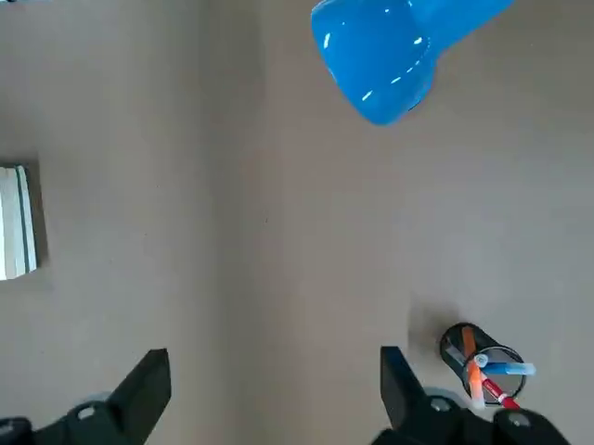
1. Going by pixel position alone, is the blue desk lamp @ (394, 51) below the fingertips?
no
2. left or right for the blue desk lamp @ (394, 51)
right
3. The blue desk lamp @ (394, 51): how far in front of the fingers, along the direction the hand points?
11.6 cm
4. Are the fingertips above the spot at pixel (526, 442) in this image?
yes
